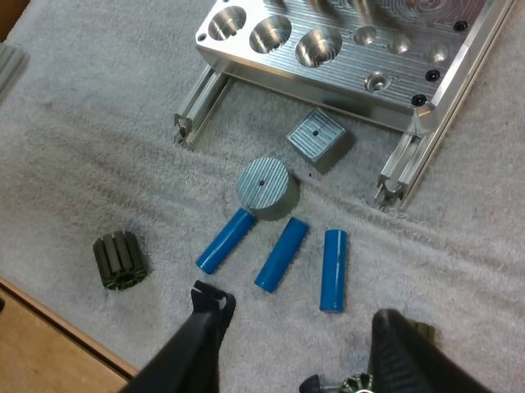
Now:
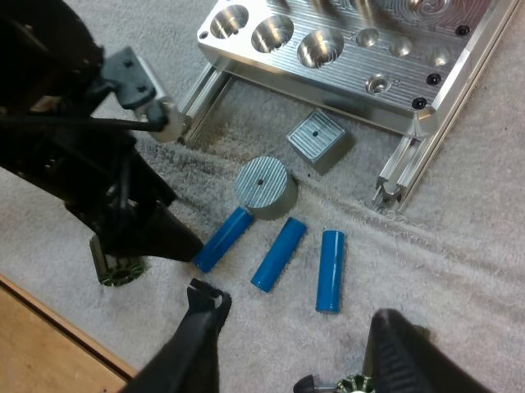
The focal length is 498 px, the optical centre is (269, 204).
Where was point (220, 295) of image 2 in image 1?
[224, 296]
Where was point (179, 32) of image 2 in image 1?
[177, 35]
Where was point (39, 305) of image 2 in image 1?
[45, 311]
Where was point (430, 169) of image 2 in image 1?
[431, 165]
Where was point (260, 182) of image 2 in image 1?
[261, 182]
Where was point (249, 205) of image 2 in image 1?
[251, 206]
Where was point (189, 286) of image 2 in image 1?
[193, 289]
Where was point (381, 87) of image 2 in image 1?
[380, 84]
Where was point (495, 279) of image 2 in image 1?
[499, 275]
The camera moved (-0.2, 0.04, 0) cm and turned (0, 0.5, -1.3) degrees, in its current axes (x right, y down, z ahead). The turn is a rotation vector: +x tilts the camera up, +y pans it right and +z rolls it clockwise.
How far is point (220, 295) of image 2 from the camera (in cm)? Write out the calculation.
Same point in image 1: (224, 296)
Lens distortion: small
Without the rotation = (224, 296) rotated by (0, -0.5, 1.3) degrees = (218, 295)
Parallax in x = 218 - 220 = -2 px, too small to triangulate
Estimated depth ≈ 42.6 cm
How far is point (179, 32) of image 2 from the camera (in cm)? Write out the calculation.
Same point in image 1: (177, 35)
Lens distortion: small
Without the rotation = (177, 35) rotated by (0, -0.5, 1.3) degrees = (176, 33)
Parallax in x = 176 - 179 = -3 px, too small to triangulate
Estimated depth ≈ 57.9 cm
